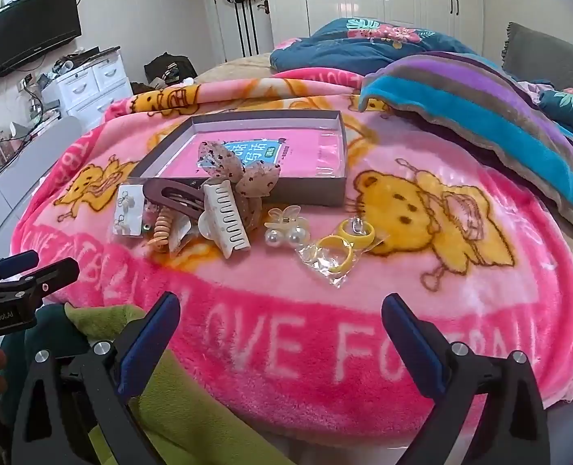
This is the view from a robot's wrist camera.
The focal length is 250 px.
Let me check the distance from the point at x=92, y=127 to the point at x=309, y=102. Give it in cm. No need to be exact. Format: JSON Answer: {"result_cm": 135}
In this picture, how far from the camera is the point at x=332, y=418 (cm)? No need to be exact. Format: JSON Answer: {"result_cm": 15}
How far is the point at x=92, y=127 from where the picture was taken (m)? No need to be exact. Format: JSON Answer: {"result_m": 1.04}
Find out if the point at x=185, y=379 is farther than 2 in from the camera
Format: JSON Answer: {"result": true}
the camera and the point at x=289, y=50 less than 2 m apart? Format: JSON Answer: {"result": true}
